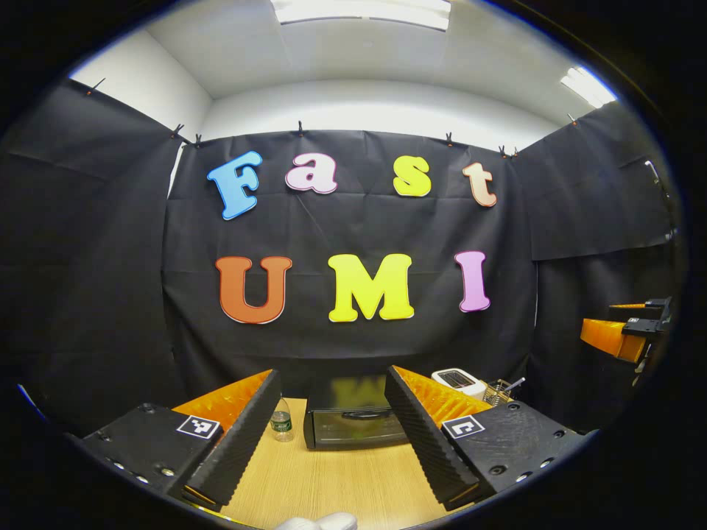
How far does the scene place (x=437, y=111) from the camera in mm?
1091

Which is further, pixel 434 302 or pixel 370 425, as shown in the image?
pixel 434 302

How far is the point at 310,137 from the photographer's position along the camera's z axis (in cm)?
94.4

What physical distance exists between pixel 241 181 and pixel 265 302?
59.2 centimetres

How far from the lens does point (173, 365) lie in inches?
26.05

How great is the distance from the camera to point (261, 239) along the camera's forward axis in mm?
866

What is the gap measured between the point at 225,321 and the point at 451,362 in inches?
36.88

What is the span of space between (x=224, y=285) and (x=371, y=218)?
2.175 feet

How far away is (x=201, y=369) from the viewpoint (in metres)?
0.732

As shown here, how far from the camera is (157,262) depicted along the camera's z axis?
2.246ft

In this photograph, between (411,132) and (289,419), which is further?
(411,132)

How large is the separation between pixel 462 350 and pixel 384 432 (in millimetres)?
590

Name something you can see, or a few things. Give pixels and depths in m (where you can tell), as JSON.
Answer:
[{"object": "wooden table", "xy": [340, 486]}, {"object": "wire basket", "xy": [497, 392]}, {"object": "toaster", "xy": [456, 380], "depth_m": 0.581}, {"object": "water bottle", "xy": [280, 425]}, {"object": "black electric oven", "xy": [354, 432], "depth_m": 0.413}]

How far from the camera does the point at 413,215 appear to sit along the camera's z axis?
97.0cm

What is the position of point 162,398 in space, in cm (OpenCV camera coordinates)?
(-74.9, 60.6, 54.3)

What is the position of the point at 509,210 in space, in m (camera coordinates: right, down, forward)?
(0.795, -0.316, 0.967)

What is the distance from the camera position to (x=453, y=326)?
88.5 centimetres

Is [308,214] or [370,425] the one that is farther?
[308,214]
